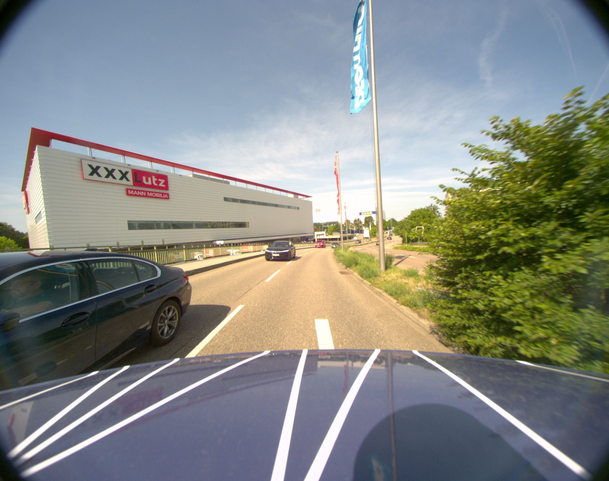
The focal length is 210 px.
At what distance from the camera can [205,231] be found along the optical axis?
73699 mm

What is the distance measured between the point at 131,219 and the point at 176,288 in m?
67.4

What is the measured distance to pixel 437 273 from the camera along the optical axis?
307 centimetres

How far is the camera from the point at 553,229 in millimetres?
2064

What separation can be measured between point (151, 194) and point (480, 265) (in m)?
73.4

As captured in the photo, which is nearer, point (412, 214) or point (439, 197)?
point (439, 197)

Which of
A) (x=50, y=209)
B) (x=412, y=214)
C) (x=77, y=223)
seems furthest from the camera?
(x=412, y=214)

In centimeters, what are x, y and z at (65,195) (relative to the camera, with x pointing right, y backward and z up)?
(-5075, -4513, 999)

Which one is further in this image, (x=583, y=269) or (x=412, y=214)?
(x=412, y=214)

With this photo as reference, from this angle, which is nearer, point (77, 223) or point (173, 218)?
point (77, 223)

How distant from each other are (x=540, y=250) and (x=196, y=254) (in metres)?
16.4

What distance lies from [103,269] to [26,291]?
0.75 metres

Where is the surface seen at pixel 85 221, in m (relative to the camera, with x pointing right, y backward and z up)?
(-49.14, -47.80, 4.75)

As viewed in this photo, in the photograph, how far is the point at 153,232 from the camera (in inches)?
2345

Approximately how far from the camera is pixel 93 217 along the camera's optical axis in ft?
161

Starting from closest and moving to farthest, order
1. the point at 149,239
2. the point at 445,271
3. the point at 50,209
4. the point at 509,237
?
the point at 509,237
the point at 445,271
the point at 50,209
the point at 149,239

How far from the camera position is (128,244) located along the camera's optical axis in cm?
5454

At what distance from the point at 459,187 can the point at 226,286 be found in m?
7.23

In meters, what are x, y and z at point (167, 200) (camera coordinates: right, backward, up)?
(-40.75, -63.13, 12.52)

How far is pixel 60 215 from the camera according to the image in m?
44.4

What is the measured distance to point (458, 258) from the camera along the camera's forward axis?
252cm

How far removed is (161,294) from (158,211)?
232ft

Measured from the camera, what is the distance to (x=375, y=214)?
8271 millimetres
